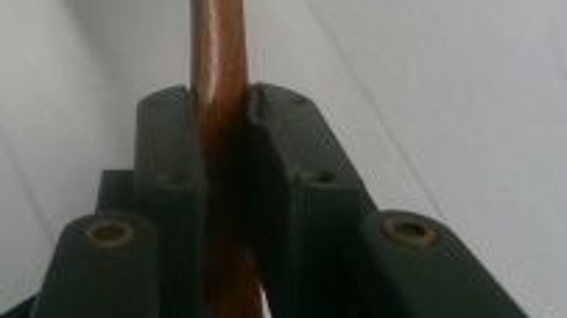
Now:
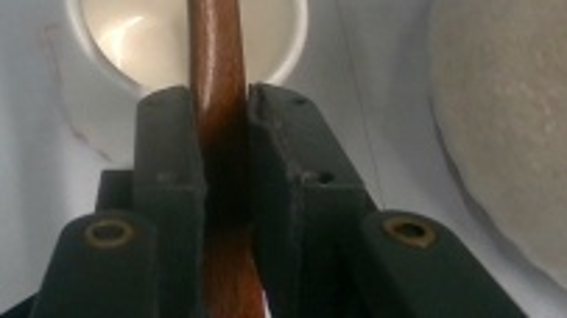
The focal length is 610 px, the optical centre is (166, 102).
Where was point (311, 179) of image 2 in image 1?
on the gripper
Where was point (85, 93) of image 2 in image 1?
out of view
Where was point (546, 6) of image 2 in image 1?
out of view
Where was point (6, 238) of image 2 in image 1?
out of view
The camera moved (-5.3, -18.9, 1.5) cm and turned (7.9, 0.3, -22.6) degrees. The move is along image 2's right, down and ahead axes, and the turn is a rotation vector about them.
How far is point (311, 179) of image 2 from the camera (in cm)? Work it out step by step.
In image 1: it moves with the camera, so can't triangulate
Depth: about 7.5 cm
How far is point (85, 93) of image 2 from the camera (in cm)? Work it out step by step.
In image 1: out of view, so can't triangulate
Depth: about 16.9 cm
